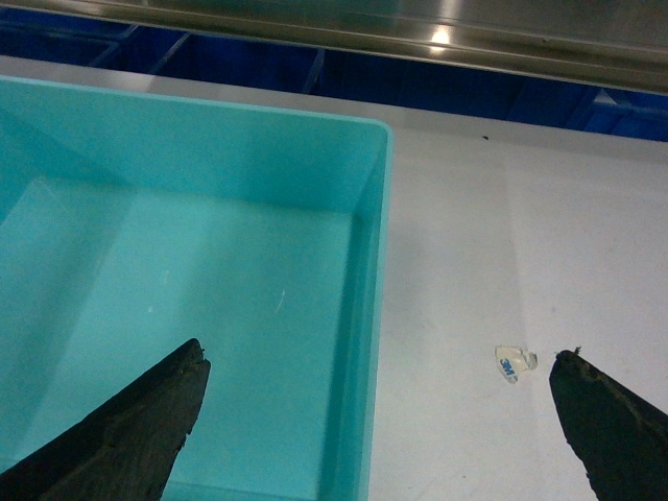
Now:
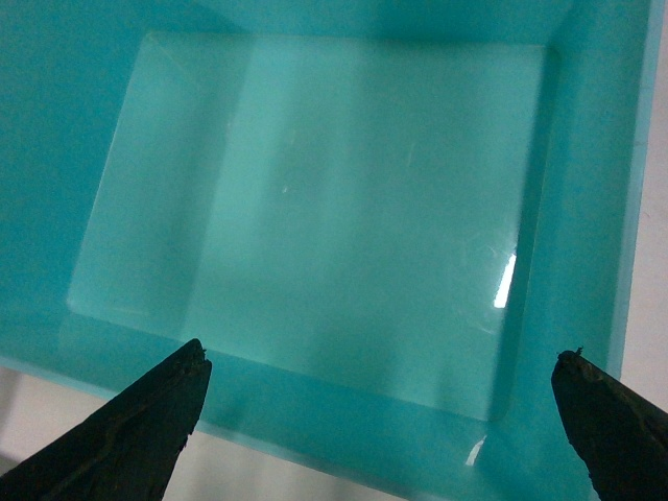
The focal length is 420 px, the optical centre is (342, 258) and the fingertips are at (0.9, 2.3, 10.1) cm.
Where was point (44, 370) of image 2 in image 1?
out of view
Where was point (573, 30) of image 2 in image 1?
[365, 206]
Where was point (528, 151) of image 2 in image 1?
[344, 283]
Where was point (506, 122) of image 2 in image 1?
[330, 263]
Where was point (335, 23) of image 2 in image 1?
[209, 185]
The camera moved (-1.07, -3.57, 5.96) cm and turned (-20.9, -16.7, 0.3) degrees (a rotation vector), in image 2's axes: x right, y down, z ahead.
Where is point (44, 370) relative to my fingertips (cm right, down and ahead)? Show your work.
In image 1: out of view, so can't triangulate
Depth ~ 18.3 cm
Right of the camera = (x - centre x) * depth / focal length = (44 - 342) * 18.3 / 420 = -13.0 cm
Down from the camera = (y - centre y) * depth / focal length = (370 - 258) * 18.3 / 420 = 4.9 cm
Offset = (right, down, depth) - fingertips = (-13.0, 4.9, 18.3) - (0.9, 2.3, 10.1) = (-13.9, 2.6, 8.2) cm
If I closed now, would that point be between the fingertips? no
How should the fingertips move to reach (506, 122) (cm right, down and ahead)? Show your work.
In image 1: (330, 263)
Lens distortion: small
Corrected for the turn = (330, 263) rotated by (20.9, 16.7, -0.3) degrees = (460, 99)
Disparity in x = 460 - 506 = -46 px
Pixels from centre = 460 - 342 = 118 px
Depth = (focal length * move right - pixels from centre * move ahead) / disparity = (420 * (-1.07) - 118 * 5.96) / (-46) = (-449.4 - 703.28) / (-46) = -1152.68 / (-46) = 25.1 cm
Right of the camera = (x - centre x) * depth / focal length = (506 - 342) * 25.1 / 420 = 9.8 cm
Down from the camera = (y - centre y) * depth / focal length = (122 - 258) * 25.1 / 420 = -8.1 cm
Offset = (right, down, depth) - fingertips = (9.8, -8.1, 25.1) - (0.9, 2.3, 10.1) = (8.9, -10.4, 15.0) cm
If I closed now, would that point be between the fingertips? no
